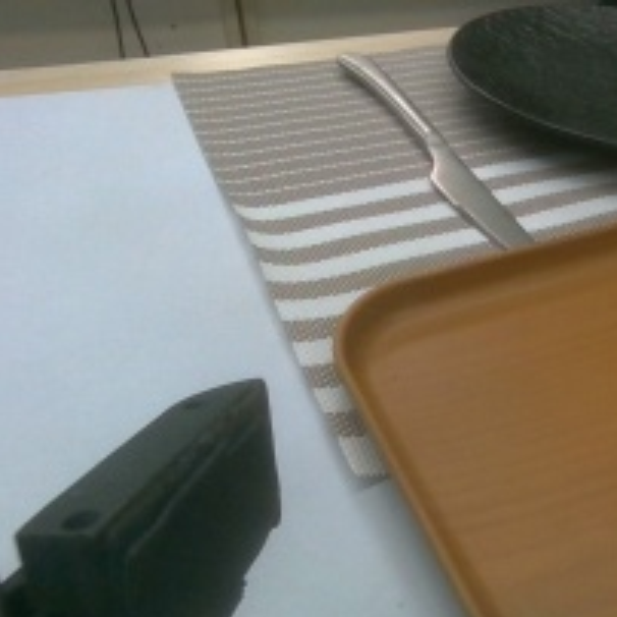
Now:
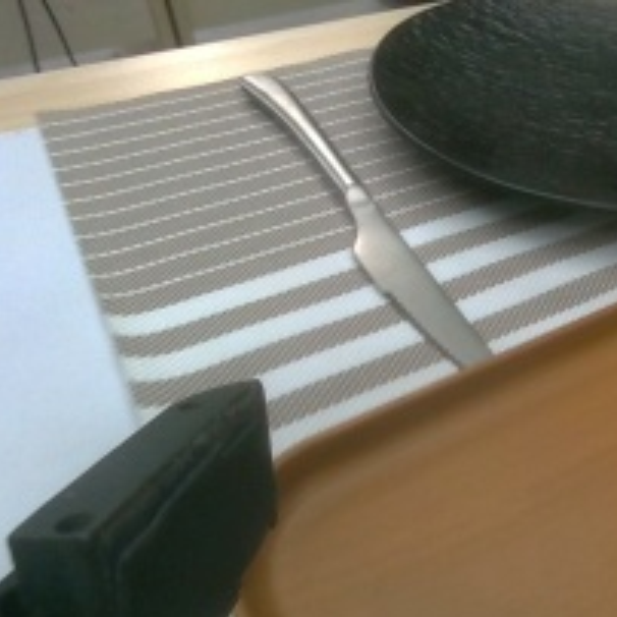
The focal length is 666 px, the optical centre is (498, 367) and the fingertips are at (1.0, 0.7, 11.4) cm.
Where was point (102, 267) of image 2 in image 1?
[229, 176]
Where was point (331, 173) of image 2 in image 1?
[413, 125]
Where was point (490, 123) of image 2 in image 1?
[546, 97]
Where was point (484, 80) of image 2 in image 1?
[541, 68]
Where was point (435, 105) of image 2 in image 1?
[501, 79]
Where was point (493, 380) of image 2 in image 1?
[542, 261]
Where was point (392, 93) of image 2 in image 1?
[467, 66]
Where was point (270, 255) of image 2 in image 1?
[363, 177]
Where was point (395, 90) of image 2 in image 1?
[469, 65]
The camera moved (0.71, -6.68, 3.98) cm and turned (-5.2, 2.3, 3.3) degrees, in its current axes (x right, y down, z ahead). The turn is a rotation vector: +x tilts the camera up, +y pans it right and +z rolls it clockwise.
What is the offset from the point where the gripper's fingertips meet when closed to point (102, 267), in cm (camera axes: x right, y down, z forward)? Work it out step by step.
In image 1: (229, 176)
Lens distortion: small
Without the rotation = (229, 176) rotated by (5.2, -2.3, -3.3) degrees = (176, 122)
Shift in y = 122 - 267 = -145 px
Pixels from centre = 122 - 367 = -245 px
Depth = (focal length × move down - pixels from centre × move ahead) / shift = (666 × (-6.68) - (-245) × 3.98) / (-145) = (-4448.88 - (-975.1)) / (-145) = -3473.78 / (-145) = 24.0 cm
Right of the camera = (x - centre x) × depth / focal length = (102 - 498) × 24.0 / 666 = -14.3 cm
Down from the camera = (y - centre y) × depth / focal length = (267 - 367) × 24.0 / 666 = -3.6 cm
From the fingertips = (right, down, depth) - fingertips = (-14.3, -3.6, 24.0) - (1.0, 0.7, 11.4) = (-15.3, -4.3, 12.6) cm
Between the fingers? no
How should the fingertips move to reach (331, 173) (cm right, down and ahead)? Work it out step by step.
In image 1: (413, 125)
Lens distortion: small
Without the rotation = (413, 125) rotated by (5.2, -2.3, -3.3) degrees = (366, 59)
Shift in y = 59 - 173 = -114 px
Pixels from centre = 59 - 367 = -308 px
Depth = (focal length × move down - pixels from centre × move ahead) / shift = (666 × (-6.68) - (-308) × 3.98) / (-114) = (-4448.88 - (-1225.84)) / (-114) = -3223.04 / (-114) = 28.3 cm
Right of the camera = (x - centre x) × depth / focal length = (331 - 498) × 28.3 / 666 = -7.1 cm
Down from the camera = (y - centre y) × depth / focal length = (173 - 367) × 28.3 / 666 = -8.2 cm
From the fingertips = (right, down, depth) - fingertips = (-7.1, -8.2, 28.3) - (1.0, 0.7, 11.4) = (-8.1, -8.9, 16.9) cm
Between the fingers? no
